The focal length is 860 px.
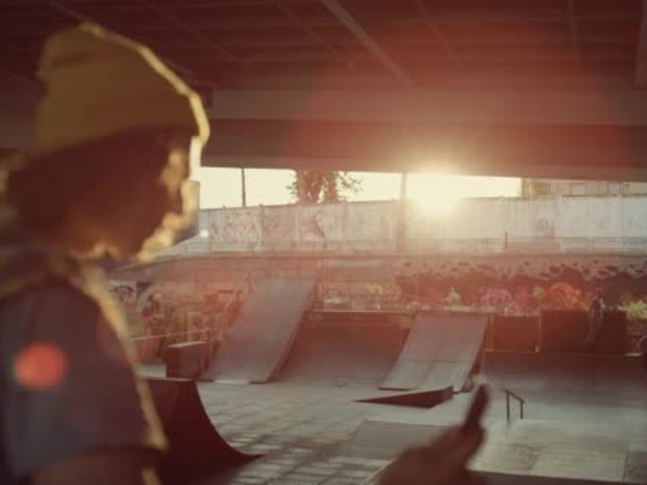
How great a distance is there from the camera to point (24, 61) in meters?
12.3

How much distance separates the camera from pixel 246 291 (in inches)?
1427

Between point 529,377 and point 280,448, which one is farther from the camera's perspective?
point 529,377

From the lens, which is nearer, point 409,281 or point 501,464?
point 501,464

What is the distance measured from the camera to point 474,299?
40219 millimetres

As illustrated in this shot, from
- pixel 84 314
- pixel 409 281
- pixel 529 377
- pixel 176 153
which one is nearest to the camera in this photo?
pixel 84 314

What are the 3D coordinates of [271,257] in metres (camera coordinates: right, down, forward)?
(-2.70, 0.78, 45.06)

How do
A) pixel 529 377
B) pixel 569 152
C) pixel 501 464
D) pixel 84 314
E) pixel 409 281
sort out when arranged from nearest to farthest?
pixel 84 314, pixel 501 464, pixel 569 152, pixel 529 377, pixel 409 281

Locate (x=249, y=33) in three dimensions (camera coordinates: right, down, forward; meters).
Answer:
(-0.94, -2.63, 10.84)

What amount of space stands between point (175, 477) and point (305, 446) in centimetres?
291

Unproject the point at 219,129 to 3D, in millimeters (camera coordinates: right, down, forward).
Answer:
(-1884, -2038, 15594)

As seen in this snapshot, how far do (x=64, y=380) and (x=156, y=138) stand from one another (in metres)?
0.46

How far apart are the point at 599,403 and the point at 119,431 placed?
17000 mm

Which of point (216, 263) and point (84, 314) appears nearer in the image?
point (84, 314)

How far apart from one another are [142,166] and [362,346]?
73.6 ft

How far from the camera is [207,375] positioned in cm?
2214

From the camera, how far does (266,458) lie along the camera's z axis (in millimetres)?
12336

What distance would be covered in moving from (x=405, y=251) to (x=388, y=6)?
3512cm

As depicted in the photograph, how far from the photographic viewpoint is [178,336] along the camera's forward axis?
1070 inches

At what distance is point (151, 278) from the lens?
4697 cm

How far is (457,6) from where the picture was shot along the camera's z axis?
922 cm

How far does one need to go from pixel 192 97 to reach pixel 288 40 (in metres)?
9.76

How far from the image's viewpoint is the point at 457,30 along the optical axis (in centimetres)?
1011
